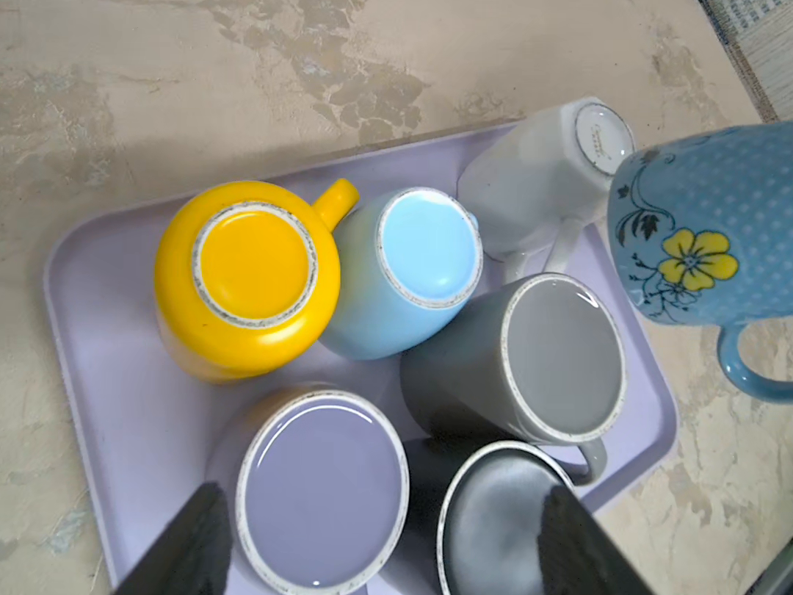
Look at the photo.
If this image were spun half a turn, would the gripper appear left of the white mug located at 533,187?
Answer: no
Suppose someone nudged the yellow mug located at 249,258 farther from the gripper. In the camera's view, would it shift left or right?
Answer: left
To nudge the white mug located at 533,187 with the gripper, which way should the gripper head, right or left, from the camera's view?
Answer: right
To stretch a string straight from the camera to one object, which needs the shorter string, the lilac mug located at 308,466 or the white mug located at 533,187?
Answer: the lilac mug
Were both items moved onto the same ray from the camera without changing their distances, which would be the occluded one, the lilac mug located at 308,466 or the white mug located at 533,187?
Answer: the white mug
